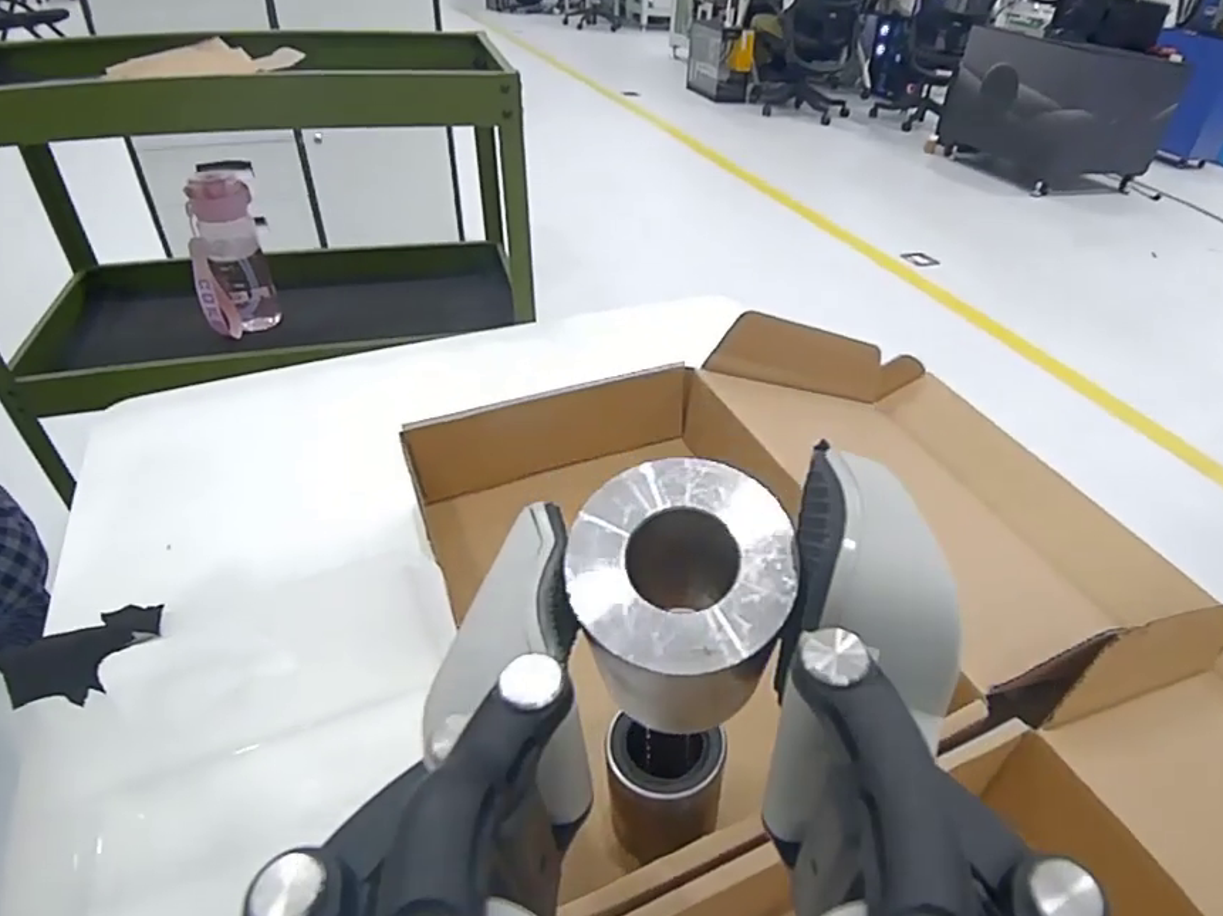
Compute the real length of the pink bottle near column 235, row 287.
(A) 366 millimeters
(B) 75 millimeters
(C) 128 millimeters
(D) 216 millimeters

D

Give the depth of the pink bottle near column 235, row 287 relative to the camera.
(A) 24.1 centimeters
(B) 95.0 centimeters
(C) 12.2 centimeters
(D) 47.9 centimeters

B

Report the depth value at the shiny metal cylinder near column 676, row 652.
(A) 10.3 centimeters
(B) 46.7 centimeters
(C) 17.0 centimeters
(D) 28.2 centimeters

A

